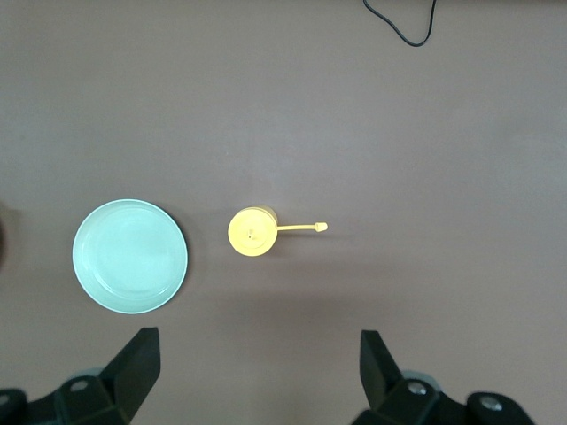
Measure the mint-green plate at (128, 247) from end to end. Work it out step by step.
Actual span: about 19.7 cm
Edge pixels: (73, 256), (187, 256)
Span in pixels = 187 - 73 = 114 px
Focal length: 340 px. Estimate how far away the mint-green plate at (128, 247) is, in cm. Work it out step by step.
Depth = focal length * actual span / span in pixels = 340 * 19.7 / 114 = 58.8 cm
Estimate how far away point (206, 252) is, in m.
0.607
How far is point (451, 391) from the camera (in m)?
0.616
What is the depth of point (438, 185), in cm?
59.4
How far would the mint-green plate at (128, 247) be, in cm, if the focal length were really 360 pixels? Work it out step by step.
Depth = focal length * actual span / span in pixels = 360 * 19.7 / 114 = 62.2 cm
